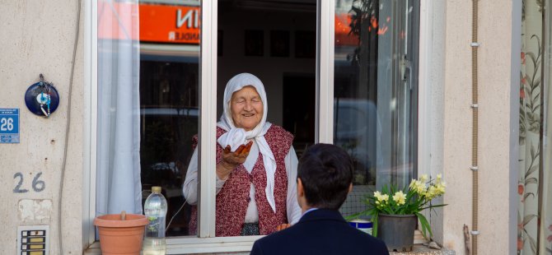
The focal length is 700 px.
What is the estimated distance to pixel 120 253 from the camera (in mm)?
2932

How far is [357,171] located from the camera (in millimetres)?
3838

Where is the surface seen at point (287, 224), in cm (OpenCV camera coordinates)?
(6, 49, 353)

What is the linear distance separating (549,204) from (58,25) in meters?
2.77

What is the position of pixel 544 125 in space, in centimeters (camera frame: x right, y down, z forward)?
(150, -1, 391)

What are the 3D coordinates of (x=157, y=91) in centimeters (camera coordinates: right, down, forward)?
(-63, -19, 374)

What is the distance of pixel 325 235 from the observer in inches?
74.4

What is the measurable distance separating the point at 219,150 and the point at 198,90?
1.27 ft

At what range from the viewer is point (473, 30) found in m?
3.64

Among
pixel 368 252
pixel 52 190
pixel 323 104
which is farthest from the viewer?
pixel 323 104

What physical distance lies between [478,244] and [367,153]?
749 mm

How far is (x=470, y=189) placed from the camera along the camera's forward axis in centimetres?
363

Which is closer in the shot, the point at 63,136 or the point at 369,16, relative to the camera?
the point at 63,136

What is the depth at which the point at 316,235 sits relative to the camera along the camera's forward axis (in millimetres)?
1884

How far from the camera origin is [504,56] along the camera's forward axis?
3.71 metres

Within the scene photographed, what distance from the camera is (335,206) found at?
6.47 feet

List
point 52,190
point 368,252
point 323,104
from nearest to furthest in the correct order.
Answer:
point 368,252 < point 52,190 < point 323,104

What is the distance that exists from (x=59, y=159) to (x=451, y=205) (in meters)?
1.95

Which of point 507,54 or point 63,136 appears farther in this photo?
point 507,54

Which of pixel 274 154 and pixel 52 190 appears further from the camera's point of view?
pixel 274 154

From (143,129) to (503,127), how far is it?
1873 millimetres

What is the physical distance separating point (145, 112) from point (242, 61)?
498 centimetres

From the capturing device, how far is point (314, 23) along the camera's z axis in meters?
8.28
